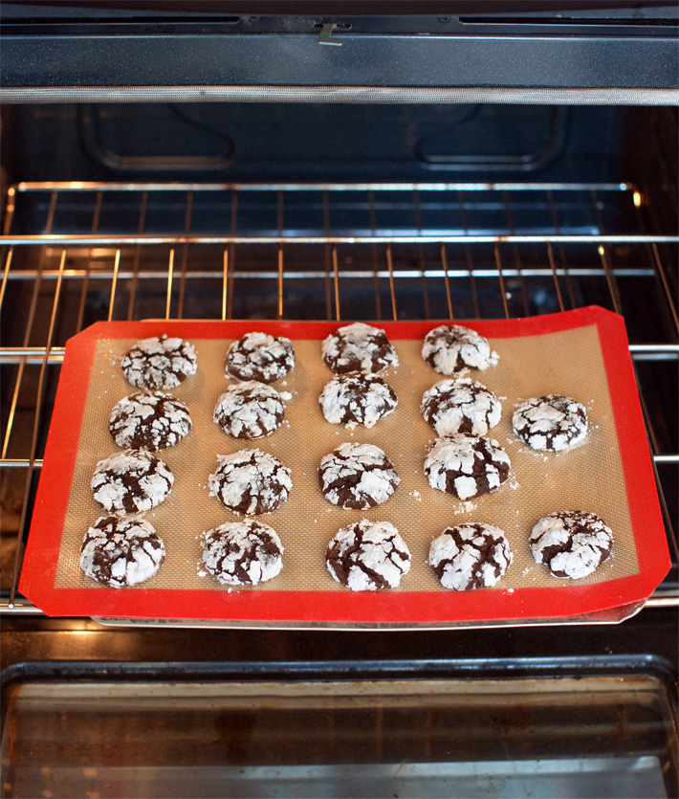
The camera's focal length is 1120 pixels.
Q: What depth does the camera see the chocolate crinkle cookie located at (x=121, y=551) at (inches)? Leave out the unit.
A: 28.4
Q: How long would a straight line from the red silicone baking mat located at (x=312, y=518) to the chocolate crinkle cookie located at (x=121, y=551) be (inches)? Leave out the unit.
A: 5.1
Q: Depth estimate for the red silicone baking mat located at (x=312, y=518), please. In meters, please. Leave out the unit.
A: 0.759
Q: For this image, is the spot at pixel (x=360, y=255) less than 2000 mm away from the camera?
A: Yes.
